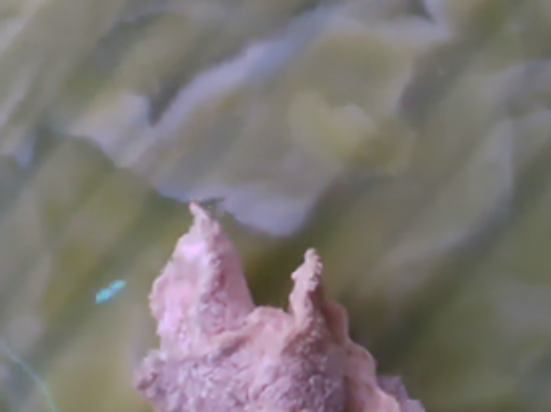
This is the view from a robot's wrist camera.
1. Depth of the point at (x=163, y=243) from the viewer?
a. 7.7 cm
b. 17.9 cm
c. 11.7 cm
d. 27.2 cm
d. 27.2 cm
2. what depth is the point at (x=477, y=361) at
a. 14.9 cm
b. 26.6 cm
b. 26.6 cm
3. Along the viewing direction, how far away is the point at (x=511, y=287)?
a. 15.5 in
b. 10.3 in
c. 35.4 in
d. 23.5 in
b. 10.3 in
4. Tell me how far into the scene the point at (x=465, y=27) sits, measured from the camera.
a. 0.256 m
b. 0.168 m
a. 0.256 m
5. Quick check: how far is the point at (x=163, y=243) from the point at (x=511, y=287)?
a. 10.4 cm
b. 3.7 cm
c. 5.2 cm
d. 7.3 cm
a. 10.4 cm
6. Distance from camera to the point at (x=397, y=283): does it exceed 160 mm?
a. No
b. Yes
b. Yes
